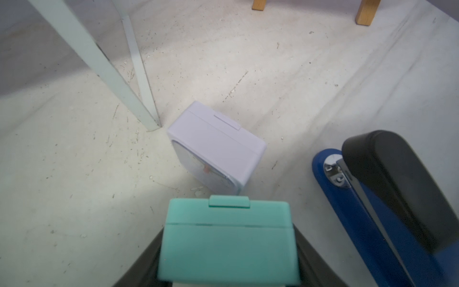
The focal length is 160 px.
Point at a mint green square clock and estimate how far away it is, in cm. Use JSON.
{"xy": [228, 237], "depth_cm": 6.7}
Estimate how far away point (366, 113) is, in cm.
17.8
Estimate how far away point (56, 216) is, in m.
0.140
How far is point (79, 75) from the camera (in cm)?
20.6
